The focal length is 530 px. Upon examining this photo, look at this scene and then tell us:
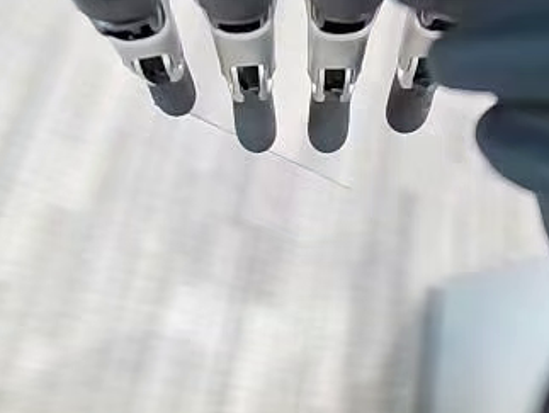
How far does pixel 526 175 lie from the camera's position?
0.225ft

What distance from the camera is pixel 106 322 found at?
563 millimetres

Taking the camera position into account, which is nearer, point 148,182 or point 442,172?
point 148,182

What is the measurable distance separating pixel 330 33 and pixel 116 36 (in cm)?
5.7

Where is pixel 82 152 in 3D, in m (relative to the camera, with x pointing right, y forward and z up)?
(-0.208, 0.598, 0.059)

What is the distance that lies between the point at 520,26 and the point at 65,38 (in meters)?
0.649

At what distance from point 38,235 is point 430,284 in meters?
0.532

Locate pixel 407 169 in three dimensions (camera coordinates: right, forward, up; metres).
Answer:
(0.209, 0.823, 0.058)

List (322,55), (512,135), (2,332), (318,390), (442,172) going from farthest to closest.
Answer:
1. (442,172)
2. (318,390)
3. (2,332)
4. (322,55)
5. (512,135)

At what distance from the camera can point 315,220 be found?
2.354ft

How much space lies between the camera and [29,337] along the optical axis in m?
0.531

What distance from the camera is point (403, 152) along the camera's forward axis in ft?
2.719

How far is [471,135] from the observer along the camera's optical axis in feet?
3.005

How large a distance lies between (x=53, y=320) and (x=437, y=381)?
18.08 inches

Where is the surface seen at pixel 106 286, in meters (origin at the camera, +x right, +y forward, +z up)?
(-0.176, 0.572, -0.085)

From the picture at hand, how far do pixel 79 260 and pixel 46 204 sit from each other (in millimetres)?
66

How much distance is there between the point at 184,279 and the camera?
613 mm

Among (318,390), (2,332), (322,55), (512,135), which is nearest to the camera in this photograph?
(512,135)

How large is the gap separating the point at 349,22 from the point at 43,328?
495 mm

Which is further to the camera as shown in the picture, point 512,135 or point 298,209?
point 298,209

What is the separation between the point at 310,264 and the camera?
69.5 cm

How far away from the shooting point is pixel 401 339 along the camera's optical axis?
28.71 inches

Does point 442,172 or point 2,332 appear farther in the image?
point 442,172
